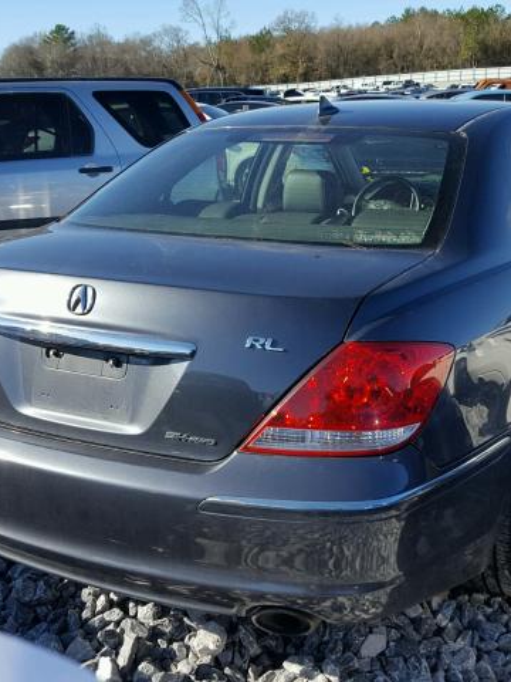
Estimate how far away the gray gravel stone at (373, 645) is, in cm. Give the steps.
Endpoints: (361, 645), (386, 645)
Physical size ≈ 7.7 cm
Apparent size = 386 - 361 = 25 px
Focal length ≈ 870 px
Distance from the camera = focal length · physical size / apparent size = 870 · 7.7 / 25 = 268.0 cm
